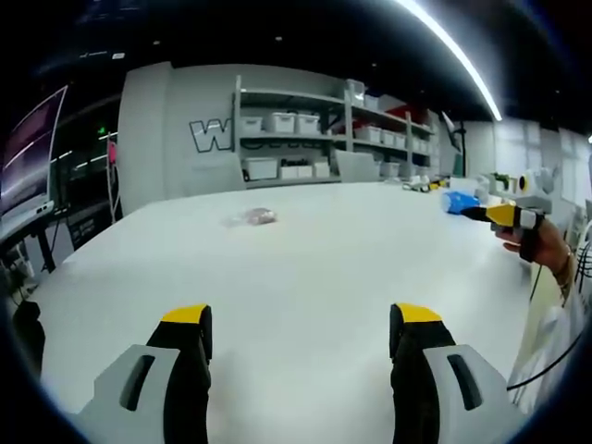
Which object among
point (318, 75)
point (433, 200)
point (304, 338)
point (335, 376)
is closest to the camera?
point (335, 376)

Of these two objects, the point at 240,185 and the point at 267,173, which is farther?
the point at 267,173

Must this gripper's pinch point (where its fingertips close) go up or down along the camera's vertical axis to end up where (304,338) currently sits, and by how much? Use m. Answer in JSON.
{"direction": "down", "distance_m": 0.046}

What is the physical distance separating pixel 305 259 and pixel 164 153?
2847mm

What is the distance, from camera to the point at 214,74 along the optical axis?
6.863ft

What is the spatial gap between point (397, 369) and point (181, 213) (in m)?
0.710

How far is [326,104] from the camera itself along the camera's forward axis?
2387 millimetres

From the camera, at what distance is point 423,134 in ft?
11.339

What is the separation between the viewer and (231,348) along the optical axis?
0.421 feet

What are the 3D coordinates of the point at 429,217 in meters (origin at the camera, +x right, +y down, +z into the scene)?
(0.385, -0.014, 0.493)

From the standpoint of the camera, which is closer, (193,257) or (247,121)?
(193,257)

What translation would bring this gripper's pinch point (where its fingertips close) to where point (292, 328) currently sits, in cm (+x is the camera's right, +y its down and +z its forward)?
(-0.4, 4.3, 3.1)

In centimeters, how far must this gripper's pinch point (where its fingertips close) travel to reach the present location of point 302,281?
10.8

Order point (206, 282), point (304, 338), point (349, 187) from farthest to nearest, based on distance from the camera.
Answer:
point (349, 187) > point (206, 282) > point (304, 338)

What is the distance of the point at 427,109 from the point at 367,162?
3.731 meters

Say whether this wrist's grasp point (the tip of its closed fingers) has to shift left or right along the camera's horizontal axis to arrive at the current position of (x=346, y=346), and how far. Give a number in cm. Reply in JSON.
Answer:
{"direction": "right", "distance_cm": 4.0}

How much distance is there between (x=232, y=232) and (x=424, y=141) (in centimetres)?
441.4

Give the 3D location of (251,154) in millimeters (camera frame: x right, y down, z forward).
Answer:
(-655, -916, 2468)

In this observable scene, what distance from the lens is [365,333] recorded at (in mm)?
143

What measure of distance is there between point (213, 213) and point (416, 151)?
401.4 centimetres

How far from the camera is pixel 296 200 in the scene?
756 mm

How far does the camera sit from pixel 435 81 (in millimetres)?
2429

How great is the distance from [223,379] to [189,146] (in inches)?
113.56

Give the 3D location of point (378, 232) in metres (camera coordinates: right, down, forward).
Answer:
(0.165, 0.021, 0.390)

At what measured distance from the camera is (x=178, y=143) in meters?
2.203

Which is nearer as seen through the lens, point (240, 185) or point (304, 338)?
point (304, 338)

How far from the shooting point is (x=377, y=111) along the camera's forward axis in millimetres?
2590
